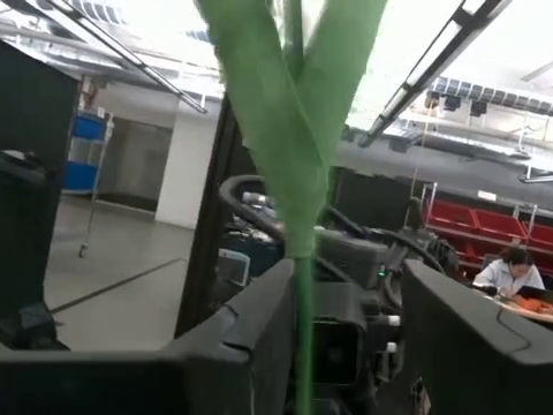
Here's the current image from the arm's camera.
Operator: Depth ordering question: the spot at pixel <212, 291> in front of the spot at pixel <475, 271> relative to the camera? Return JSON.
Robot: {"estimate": true}
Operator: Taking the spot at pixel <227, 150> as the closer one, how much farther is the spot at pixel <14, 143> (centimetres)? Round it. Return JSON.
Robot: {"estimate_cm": 173}
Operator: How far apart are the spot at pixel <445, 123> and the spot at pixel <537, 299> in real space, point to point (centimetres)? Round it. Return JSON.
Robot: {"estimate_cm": 241}
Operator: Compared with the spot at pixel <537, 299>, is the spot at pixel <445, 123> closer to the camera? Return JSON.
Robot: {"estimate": false}
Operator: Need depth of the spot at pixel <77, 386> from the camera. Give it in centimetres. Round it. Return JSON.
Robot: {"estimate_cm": 4}
